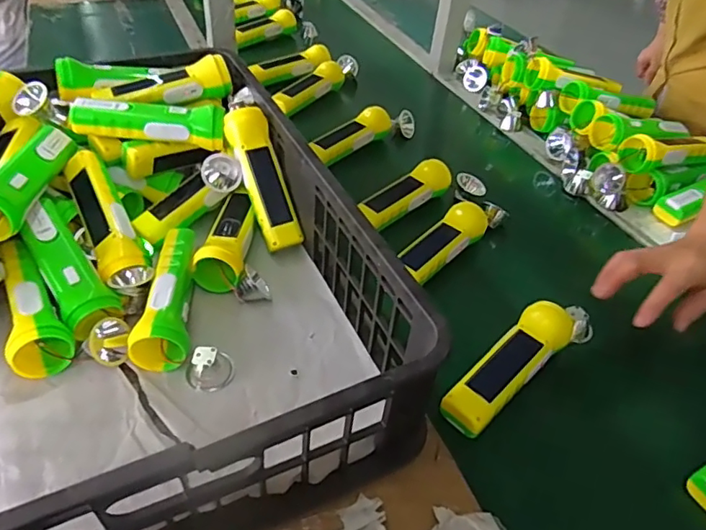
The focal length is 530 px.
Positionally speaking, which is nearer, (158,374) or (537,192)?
(158,374)

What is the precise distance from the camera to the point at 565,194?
753 millimetres

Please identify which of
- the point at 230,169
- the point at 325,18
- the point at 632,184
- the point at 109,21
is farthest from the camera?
the point at 325,18

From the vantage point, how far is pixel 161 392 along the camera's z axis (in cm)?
47.0

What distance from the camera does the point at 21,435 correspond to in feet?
1.411

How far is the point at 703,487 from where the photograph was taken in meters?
0.425

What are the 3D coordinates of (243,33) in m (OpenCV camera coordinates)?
(-0.205, -0.435, 0.995)

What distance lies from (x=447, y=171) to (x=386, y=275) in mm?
306

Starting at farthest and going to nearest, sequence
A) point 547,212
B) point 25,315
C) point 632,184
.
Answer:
point 547,212, point 632,184, point 25,315

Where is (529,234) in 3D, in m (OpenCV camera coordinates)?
(0.272, -0.047, 0.817)

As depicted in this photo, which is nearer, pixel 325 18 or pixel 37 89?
pixel 37 89

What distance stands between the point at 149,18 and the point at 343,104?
0.501 m

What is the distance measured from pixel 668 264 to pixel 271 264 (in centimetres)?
38.9

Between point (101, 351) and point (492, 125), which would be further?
point (492, 125)

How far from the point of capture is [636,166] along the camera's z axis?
66.8 centimetres

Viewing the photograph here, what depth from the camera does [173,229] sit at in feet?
1.875

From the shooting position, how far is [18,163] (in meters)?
0.515

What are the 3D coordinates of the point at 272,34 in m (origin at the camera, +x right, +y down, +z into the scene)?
(-0.154, -0.440, 1.014)

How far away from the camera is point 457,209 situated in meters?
0.641

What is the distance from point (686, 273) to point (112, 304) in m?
0.516

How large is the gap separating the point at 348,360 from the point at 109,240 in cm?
26.8

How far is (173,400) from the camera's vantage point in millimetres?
465

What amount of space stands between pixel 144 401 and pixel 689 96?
94.6 cm
